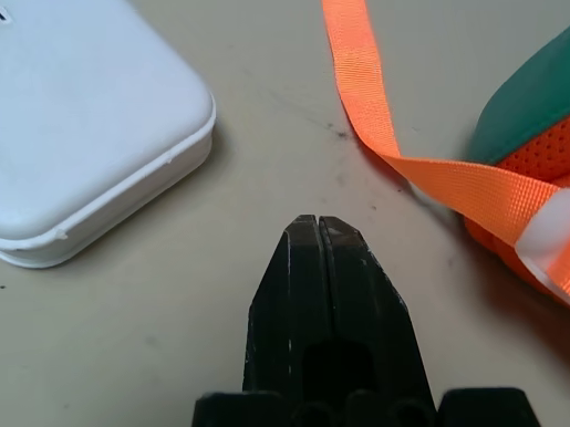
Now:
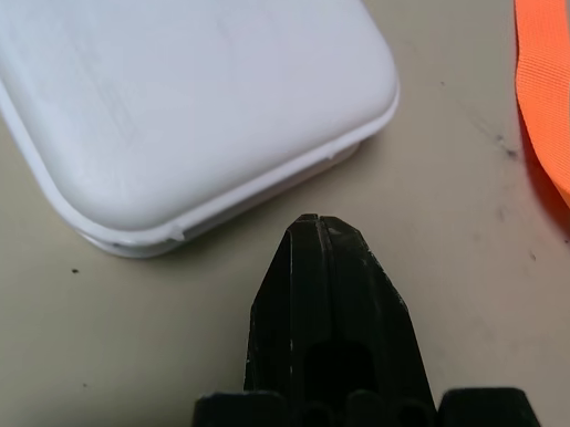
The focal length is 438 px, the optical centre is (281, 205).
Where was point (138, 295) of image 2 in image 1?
[48, 295]
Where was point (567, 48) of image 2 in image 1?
[373, 47]
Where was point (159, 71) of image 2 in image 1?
[27, 127]
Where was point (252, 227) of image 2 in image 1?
[134, 229]
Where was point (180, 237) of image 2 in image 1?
[65, 237]
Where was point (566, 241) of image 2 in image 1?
[399, 190]
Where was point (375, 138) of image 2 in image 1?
[223, 143]
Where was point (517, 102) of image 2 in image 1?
[339, 94]
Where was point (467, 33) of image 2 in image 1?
[288, 53]
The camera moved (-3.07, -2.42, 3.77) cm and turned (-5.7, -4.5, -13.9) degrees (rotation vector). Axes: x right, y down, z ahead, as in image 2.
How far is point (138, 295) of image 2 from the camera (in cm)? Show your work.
Match in image 1: (48, 295)
Lens distortion: small
With the camera's turn undone = (48, 295) rotated by (5.7, 4.5, 13.9) degrees = (83, 197)
Shift in y = 197 - 295 = -98 px
Pixels from centre = 197 - 205 = -8 px
Depth = (focal length * move down - pixels from centre * move ahead) / shift = (438 * (-2.42) - (-8) * 3.77) / (-98) = (-1059.96 - (-30.16)) / (-98) = -1029.8 / (-98) = 10.5 cm
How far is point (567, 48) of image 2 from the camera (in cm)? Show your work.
Match in image 1: (373, 47)
Lens distortion: small
With the camera's turn undone = (373, 47) rotated by (5.7, 4.5, 13.9) degrees = (457, 25)
Shift in x = 457 - 567 = -110 px
Pixels from centre = 457 - 281 = 176 px
Depth = (focal length * move right - pixels from centre * move ahead) / shift = (438 * (-3.07) - 176 * 3.77) / (-110) = (-1344.66 - 663.52) / (-110) = -2008.18 / (-110) = 18.3 cm
